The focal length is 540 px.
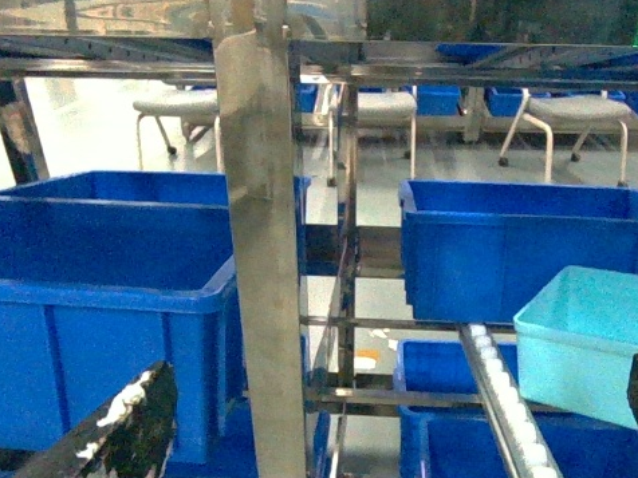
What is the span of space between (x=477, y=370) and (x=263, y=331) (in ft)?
1.385

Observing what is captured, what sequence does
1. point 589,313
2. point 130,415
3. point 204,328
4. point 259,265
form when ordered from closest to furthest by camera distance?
point 130,415, point 259,265, point 204,328, point 589,313

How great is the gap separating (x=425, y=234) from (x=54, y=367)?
0.504 m

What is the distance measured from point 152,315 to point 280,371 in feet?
0.468

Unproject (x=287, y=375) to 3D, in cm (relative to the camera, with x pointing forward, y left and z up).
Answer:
(36.2, 2.1, -9.2)

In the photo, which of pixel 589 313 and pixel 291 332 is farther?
pixel 589 313

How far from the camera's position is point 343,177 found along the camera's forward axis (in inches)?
41.71

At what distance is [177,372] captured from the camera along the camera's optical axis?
46.8 cm

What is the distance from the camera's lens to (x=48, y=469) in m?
0.073

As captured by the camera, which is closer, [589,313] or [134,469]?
[134,469]

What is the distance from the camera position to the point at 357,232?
113.2 cm

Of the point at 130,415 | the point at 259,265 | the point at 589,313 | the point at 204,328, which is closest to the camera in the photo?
the point at 130,415

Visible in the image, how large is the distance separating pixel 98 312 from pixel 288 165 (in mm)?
248

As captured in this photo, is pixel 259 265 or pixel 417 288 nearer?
pixel 259 265

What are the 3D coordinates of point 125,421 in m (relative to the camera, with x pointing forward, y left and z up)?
(0.081, 0.028, -0.027)

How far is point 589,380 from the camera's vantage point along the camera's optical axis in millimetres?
552

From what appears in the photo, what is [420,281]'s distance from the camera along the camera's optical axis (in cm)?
80.9

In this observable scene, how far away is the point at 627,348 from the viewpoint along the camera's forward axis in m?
0.513

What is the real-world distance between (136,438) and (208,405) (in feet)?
1.390

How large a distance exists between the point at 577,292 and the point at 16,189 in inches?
35.98

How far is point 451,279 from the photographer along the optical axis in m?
0.803

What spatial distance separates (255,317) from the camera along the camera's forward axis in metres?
0.342

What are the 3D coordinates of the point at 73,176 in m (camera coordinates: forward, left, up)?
(1.117, 0.487, 0.124)
